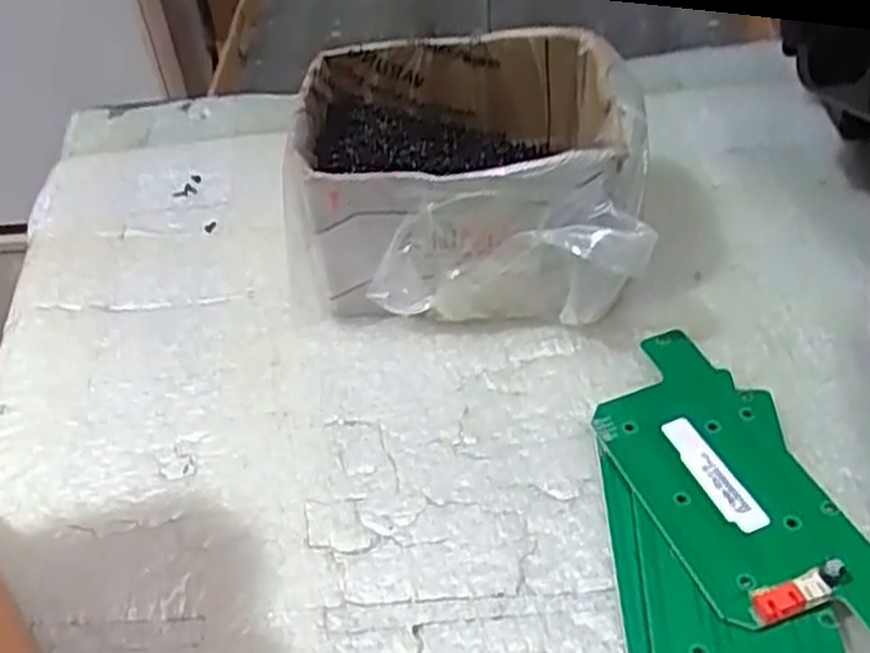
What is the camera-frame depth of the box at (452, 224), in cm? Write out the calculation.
Edges: (283, 170), (647, 170)
Real size across the view ≈ 15.3 cm
Apparent size = 647 − 283 = 364 px
Focal length ≈ 840 px
Depth = focal length × real size / apparent size = 840 × 15.3 / 364 = 35.3 cm
